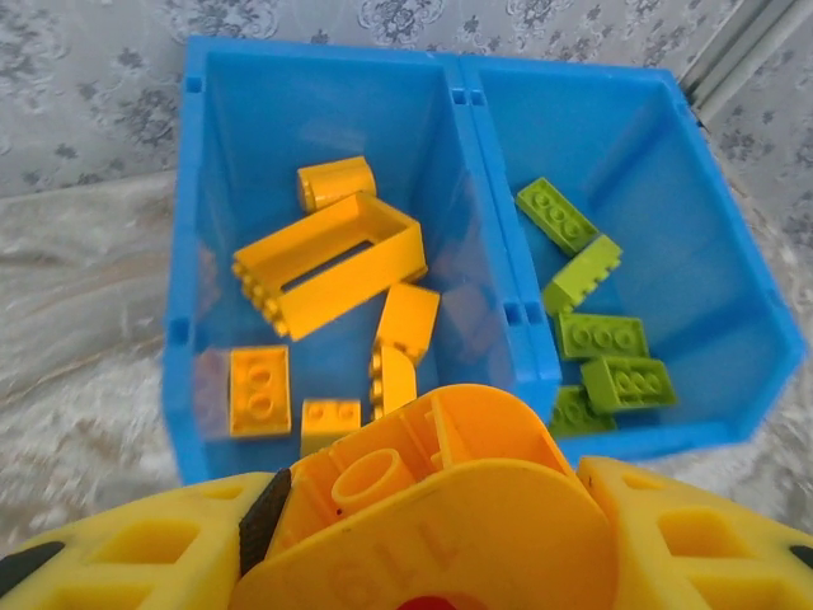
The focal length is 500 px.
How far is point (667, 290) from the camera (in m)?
0.331
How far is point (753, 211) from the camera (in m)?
0.457
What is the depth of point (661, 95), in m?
0.329
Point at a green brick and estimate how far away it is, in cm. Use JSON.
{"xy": [546, 206], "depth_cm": 38.9}
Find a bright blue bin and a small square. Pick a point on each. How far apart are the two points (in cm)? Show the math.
Bright blue bin: at (611, 134), depth ~ 36.4 cm
Small square: at (261, 386), depth ~ 27.6 cm
Offset in the image plane ~ 28.7 cm
Depth offset = 36.4 - 27.6 = 8.8 cm
Distance = sqrt(offset in the image plane**2 + depth offset**2) = sqrt(28.7**2 + 8.8**2) = 30.0 cm
